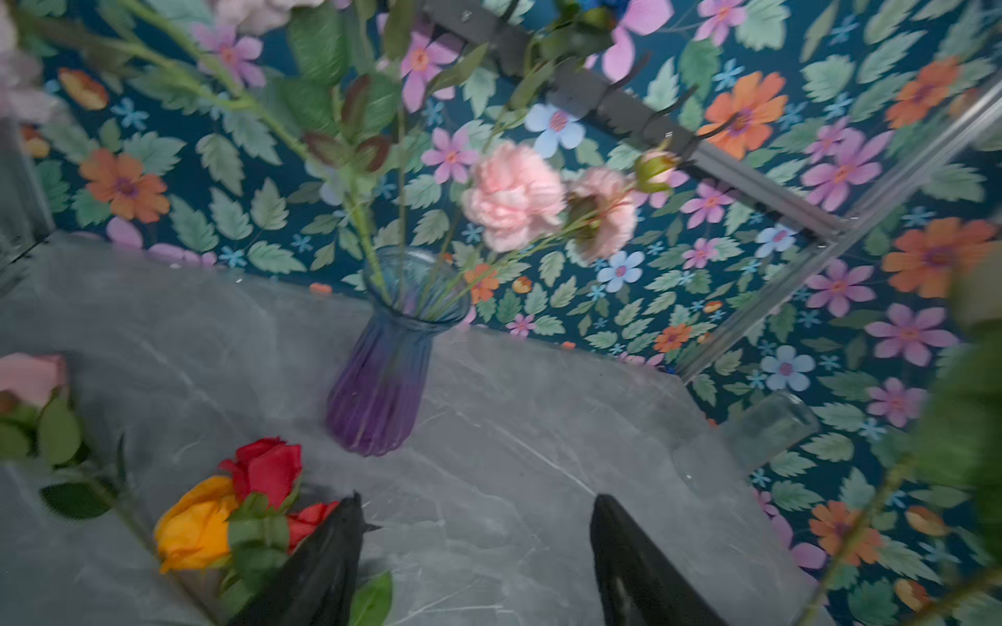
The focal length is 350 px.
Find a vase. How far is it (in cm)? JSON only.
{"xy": [419, 294], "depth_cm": 34.3}
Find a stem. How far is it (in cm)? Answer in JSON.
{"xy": [847, 549], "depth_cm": 56.5}
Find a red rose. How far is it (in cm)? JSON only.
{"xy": [266, 468], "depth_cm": 28.9}
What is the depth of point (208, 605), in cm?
28.3
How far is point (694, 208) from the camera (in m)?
0.595
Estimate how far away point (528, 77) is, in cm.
29.3
